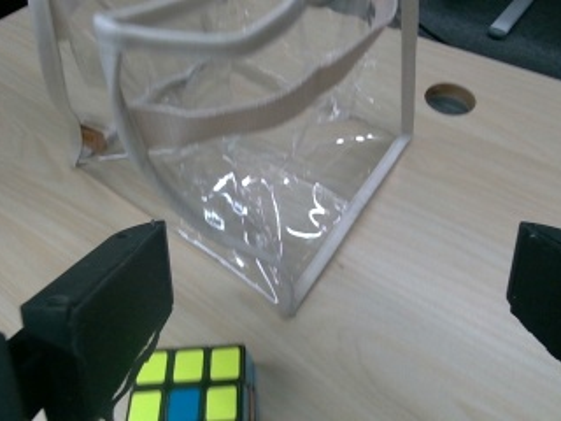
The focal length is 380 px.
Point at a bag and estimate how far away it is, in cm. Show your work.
Pixel: (267, 162)
Edges: (78, 157), (397, 157)
Size in pixels = 397 - 78 = 319 px
True size ~ 29.3 cm
Distance from the camera = focal length * true size / size in pixels = 380 * 29.3 / 319 = 34.9 cm
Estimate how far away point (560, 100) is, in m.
0.373
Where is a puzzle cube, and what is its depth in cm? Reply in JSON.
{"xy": [195, 381], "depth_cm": 18.7}
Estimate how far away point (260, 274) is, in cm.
28.1
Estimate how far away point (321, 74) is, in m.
0.229
